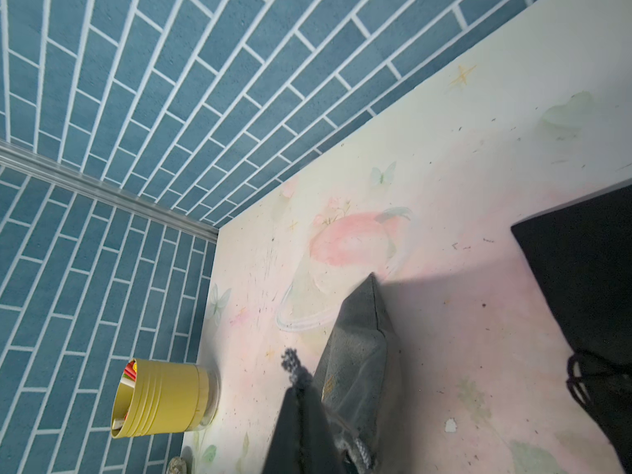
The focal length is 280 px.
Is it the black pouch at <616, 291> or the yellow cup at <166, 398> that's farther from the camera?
the yellow cup
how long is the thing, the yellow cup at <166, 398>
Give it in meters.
0.184m
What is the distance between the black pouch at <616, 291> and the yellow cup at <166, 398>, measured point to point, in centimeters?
56.4cm
